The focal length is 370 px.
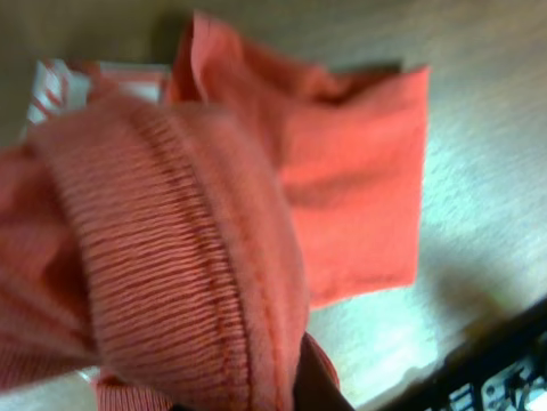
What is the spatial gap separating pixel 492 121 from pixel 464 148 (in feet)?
0.111

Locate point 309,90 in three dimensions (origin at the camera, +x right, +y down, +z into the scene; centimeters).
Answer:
(2.2, -7.2, 23.3)

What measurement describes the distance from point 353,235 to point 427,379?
0.632 feet

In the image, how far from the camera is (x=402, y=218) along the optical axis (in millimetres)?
285

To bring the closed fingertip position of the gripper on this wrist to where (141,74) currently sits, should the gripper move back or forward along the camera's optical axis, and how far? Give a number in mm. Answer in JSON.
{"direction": "forward", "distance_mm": 108}

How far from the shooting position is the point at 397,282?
0.998 ft

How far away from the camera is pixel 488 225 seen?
33.1 centimetres

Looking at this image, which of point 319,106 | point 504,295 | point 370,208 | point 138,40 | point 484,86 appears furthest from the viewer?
point 504,295

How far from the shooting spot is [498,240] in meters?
0.340

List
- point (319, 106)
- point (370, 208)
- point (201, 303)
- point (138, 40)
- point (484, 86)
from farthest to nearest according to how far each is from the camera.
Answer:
point (484, 86) > point (370, 208) > point (319, 106) > point (138, 40) > point (201, 303)

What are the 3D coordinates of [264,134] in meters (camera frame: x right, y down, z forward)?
(-0.005, -0.043, 0.225)

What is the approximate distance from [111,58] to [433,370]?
0.375 m

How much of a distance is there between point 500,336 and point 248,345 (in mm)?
402

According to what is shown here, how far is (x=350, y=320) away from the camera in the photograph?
30.3cm

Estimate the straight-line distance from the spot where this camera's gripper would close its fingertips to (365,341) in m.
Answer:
0.248

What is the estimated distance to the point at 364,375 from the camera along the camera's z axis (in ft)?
1.067

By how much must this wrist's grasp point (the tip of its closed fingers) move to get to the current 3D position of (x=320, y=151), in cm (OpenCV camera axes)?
(3.3, -6.8, 14.2)

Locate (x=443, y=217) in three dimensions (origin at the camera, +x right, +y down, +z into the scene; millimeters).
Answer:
(141, 10, 310)

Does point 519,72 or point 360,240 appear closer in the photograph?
point 360,240

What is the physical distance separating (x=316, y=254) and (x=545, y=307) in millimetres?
299

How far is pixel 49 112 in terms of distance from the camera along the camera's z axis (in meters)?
0.192

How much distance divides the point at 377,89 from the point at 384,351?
22.1 centimetres

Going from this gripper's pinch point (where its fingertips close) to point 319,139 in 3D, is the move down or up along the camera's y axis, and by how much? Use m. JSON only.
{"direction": "up", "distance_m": 0.075}

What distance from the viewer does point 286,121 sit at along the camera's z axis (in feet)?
0.739

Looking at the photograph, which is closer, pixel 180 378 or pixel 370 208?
pixel 180 378

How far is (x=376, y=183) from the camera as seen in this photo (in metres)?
0.261

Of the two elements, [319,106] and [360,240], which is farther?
[360,240]
